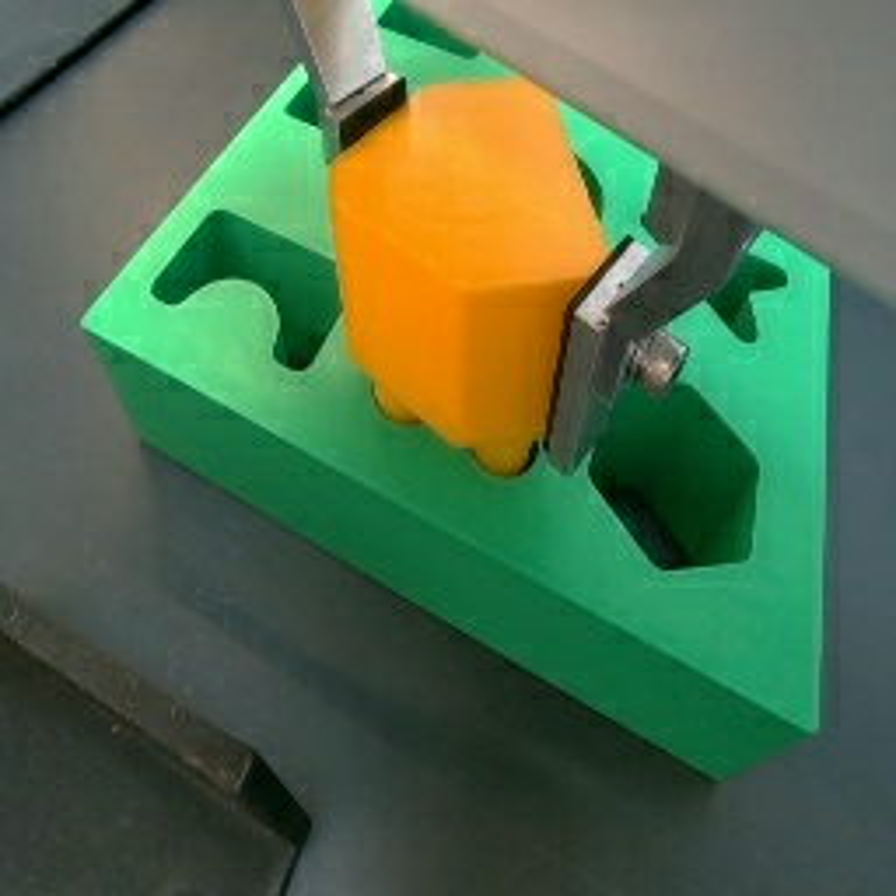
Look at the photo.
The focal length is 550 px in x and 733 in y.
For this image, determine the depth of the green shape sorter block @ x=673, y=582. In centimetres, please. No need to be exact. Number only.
15
